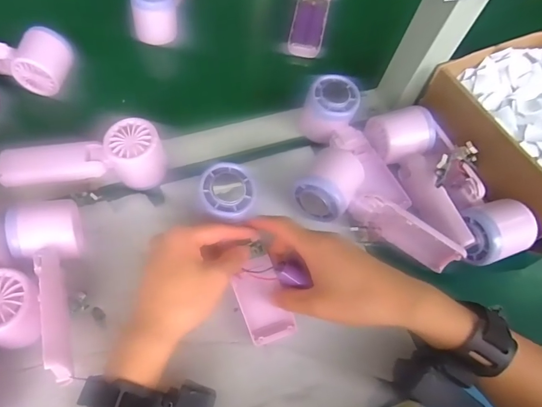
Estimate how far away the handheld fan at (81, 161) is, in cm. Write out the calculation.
Edge pixels: (0, 152), (165, 157)
Real size ≈ 17.0 cm
Size in pixels = √((165 - 0)² + (157 - 152)²) = 165 px
Focal length ≈ 390 px
Depth = focal length × real size / size in pixels = 390 × 17.0 / 165 = 40.2 cm
